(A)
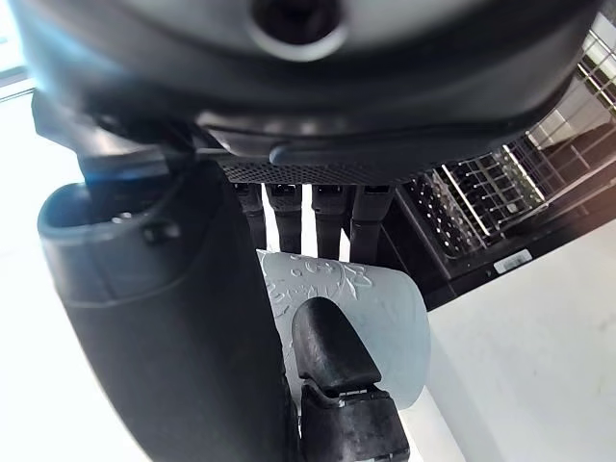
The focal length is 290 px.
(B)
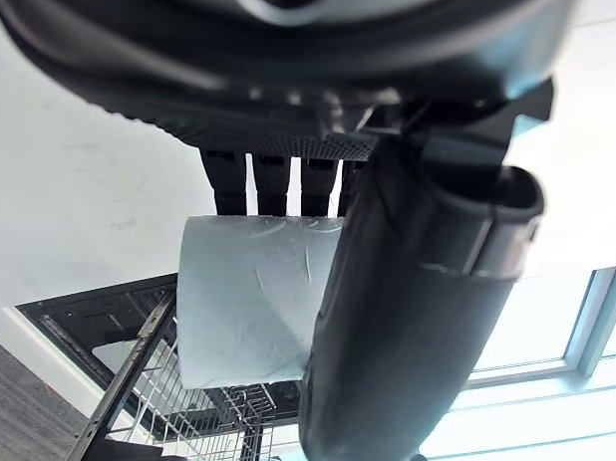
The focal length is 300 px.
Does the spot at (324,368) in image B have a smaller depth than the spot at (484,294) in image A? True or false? True.
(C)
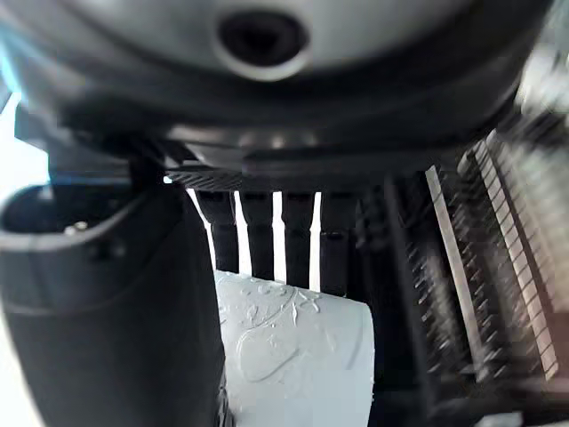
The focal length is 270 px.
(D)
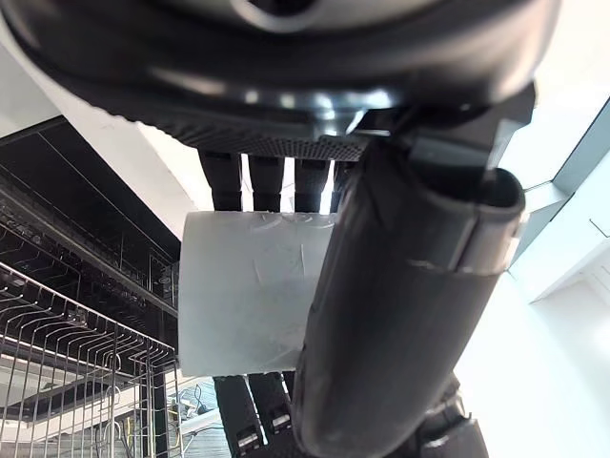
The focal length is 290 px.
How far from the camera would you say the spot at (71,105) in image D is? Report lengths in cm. 17.9 cm.
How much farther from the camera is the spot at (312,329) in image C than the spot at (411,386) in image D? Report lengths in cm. 4.1 cm.
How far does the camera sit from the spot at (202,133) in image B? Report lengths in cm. 7.5 cm.
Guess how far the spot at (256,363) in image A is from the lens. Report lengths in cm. 6.5 cm.
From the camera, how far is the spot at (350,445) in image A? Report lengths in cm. 8.2 cm.
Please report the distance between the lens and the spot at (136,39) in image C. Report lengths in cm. 4.0 cm.
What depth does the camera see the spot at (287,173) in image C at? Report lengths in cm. 6.7 cm.
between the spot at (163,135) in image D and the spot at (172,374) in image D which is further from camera The spot at (172,374) in image D.
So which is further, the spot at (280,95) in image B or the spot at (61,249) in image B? The spot at (61,249) in image B.
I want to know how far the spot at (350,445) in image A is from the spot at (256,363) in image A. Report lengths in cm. 4.2 cm.
